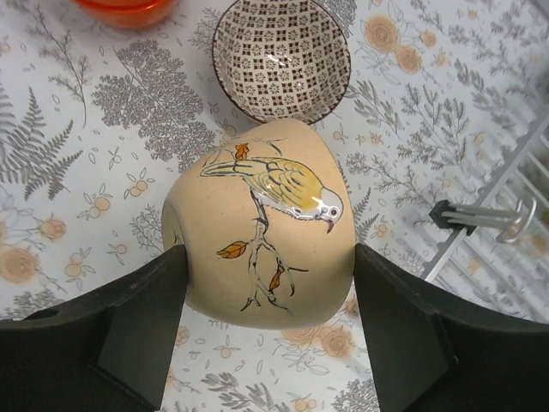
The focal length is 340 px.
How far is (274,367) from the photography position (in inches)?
12.38

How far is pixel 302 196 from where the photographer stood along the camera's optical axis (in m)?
0.135

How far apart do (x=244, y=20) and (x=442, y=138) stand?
0.792ft

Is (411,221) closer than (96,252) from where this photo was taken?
No

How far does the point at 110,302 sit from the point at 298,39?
0.973 feet

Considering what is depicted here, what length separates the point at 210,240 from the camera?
0.135 m

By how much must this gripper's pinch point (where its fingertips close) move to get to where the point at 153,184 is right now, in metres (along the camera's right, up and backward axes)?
(-0.108, 0.041, -0.154)

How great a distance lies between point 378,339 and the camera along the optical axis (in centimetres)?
11.2

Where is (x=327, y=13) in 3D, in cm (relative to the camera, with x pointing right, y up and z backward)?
(4.4, 16.6, -28.2)

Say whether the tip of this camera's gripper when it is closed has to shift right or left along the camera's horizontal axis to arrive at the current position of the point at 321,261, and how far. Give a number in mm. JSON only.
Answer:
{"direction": "right", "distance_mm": 20}

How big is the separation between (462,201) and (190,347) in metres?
0.319

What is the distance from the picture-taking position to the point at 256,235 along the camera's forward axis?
5.19 inches

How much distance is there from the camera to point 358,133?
34.8cm

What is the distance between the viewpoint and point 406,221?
1.156ft

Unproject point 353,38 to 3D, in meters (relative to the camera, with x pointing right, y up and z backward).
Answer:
(0.084, 0.182, -0.355)

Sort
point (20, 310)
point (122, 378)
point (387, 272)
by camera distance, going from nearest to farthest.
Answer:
point (122, 378) → point (387, 272) → point (20, 310)

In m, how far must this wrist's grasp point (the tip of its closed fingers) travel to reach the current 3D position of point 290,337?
0.199

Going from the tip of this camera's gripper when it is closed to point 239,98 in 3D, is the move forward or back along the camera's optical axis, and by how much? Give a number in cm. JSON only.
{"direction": "forward", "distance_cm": 15.2}

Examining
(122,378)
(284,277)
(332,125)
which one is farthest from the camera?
(332,125)

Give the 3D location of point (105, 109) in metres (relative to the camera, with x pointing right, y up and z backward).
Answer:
(-0.151, 0.090, -0.299)

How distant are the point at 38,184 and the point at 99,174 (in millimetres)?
49

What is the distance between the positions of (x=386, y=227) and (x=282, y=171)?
24.0 centimetres

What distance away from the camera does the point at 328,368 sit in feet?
1.066

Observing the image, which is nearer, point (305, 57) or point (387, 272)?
point (387, 272)

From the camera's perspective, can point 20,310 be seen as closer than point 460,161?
Yes

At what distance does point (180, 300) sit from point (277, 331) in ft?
0.669

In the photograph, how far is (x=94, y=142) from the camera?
0.295 m
